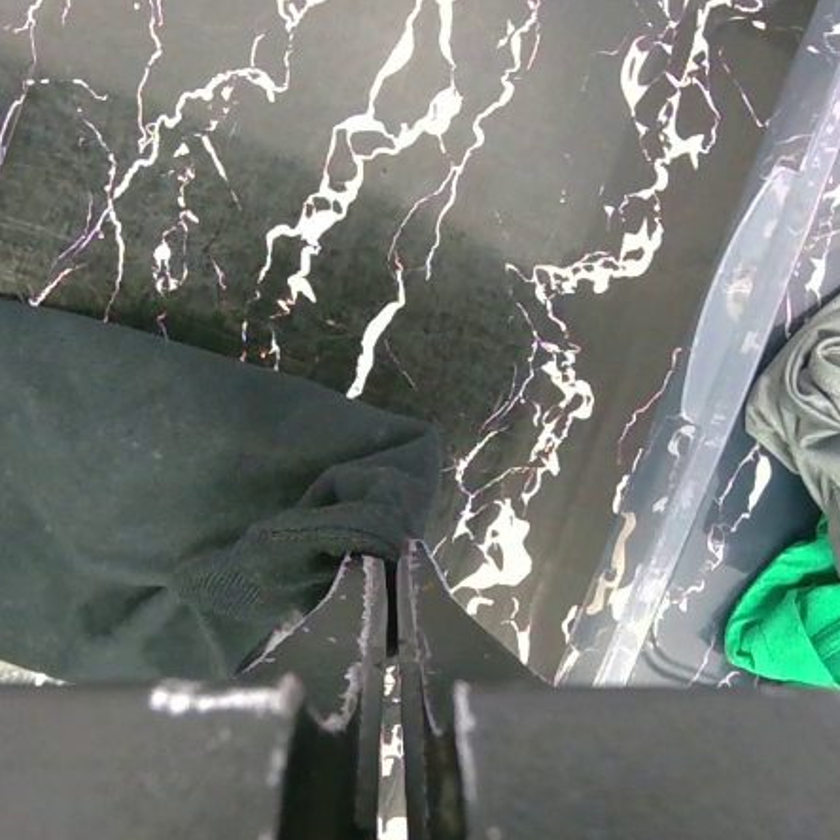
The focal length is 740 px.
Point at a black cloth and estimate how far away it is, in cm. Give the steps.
Position in the image: (80, 498)
Edges: (39, 670), (129, 329)
Size in the image = √((129 - 39)² + (670 - 329)²) = 353 px
Real size ≈ 14.2 cm
Depth = focal length · real size / size in the image = 740 · 14.2 / 353 = 29.8 cm
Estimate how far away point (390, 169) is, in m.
0.311
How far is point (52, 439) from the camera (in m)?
0.273
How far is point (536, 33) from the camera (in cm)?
31.4
